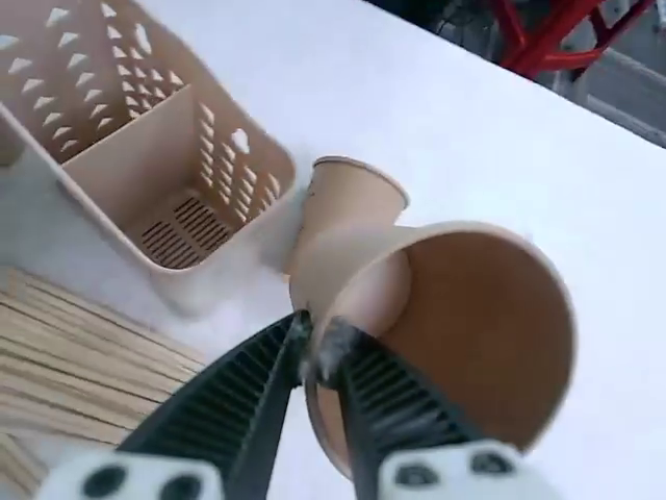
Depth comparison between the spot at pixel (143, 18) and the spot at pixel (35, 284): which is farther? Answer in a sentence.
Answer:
From the camera's viewpoint, the farther of the spot at pixel (143, 18) and the spot at pixel (35, 284) is the spot at pixel (35, 284).
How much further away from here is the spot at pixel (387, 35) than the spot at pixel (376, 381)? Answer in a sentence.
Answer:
Behind the spot at pixel (376, 381), at a greater camera distance, sits the spot at pixel (387, 35), by 31.0 centimeters.
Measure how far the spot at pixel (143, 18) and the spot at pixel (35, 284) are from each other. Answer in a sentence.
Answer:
As the crow flies, the spot at pixel (143, 18) to the spot at pixel (35, 284) is 18.0 centimeters.
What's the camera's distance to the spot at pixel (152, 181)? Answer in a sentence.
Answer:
The camera depth at the spot at pixel (152, 181) is 30.9 centimeters.
